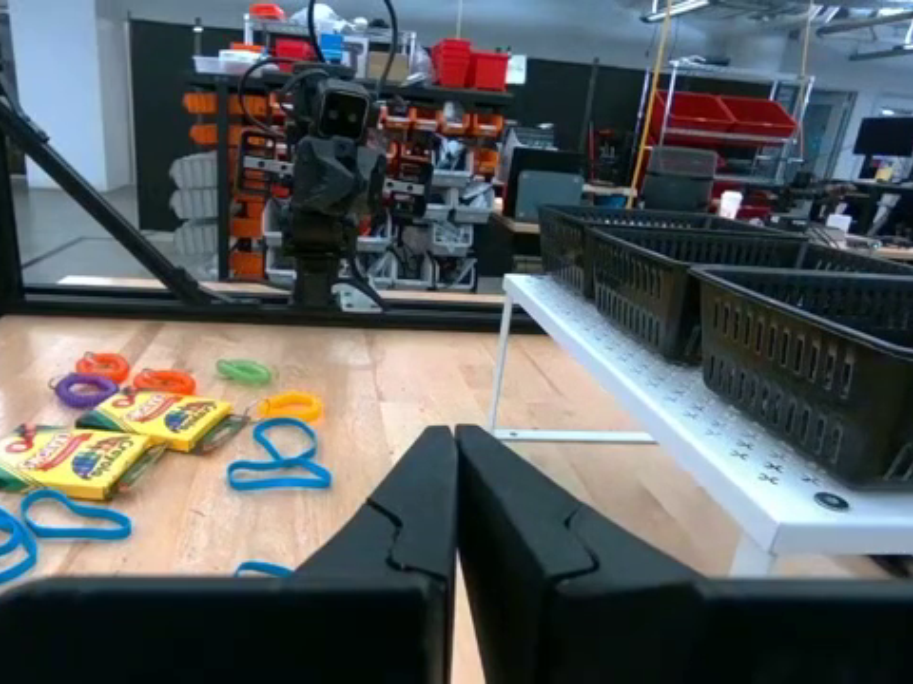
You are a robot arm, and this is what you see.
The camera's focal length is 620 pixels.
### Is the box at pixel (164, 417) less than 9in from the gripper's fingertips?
Nope.

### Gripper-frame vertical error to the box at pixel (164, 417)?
Down 6.6in.

